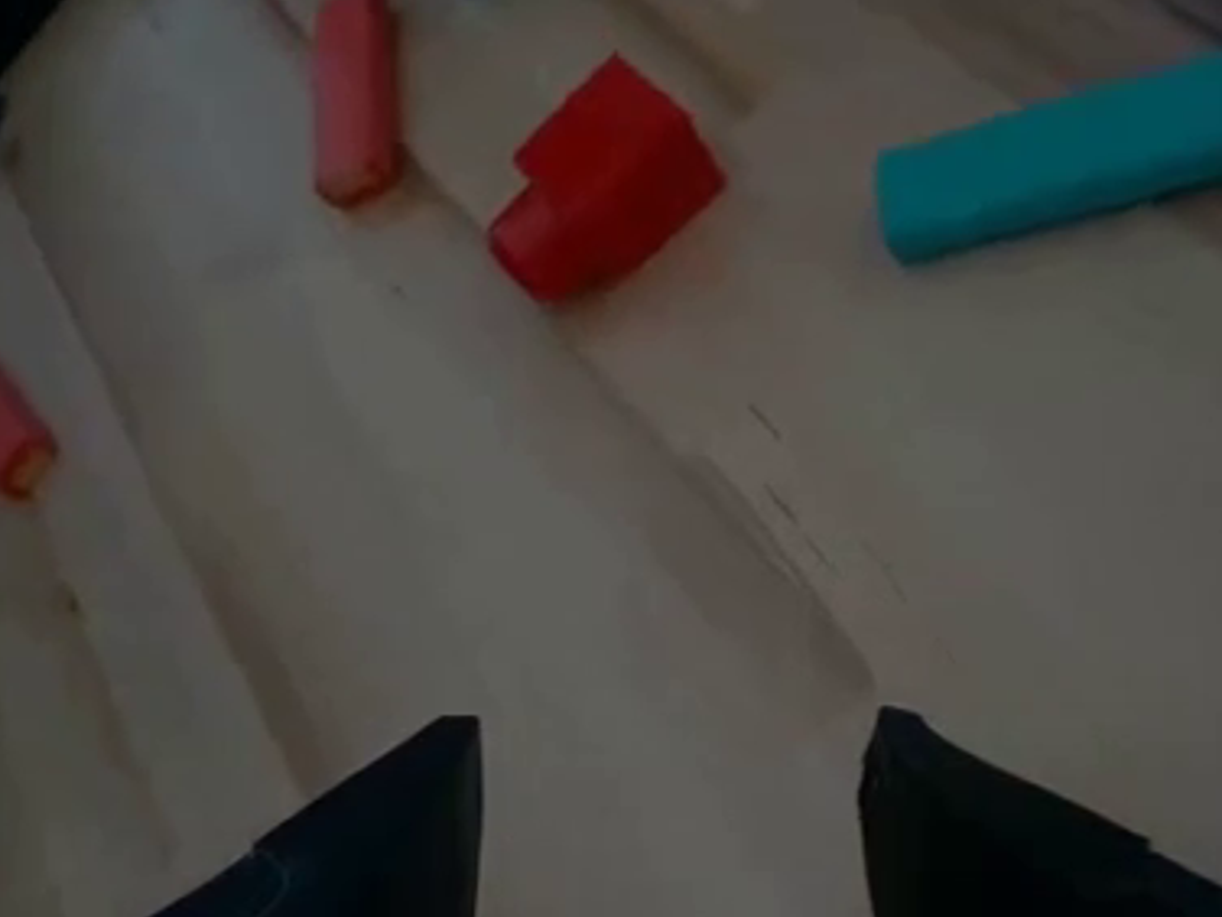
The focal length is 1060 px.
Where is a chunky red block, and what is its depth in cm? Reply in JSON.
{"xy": [619, 167], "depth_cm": 25.8}
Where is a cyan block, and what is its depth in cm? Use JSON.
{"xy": [1096, 151], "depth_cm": 22.0}
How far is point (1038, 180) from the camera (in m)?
0.22
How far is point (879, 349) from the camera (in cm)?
24.6
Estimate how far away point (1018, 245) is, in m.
0.24
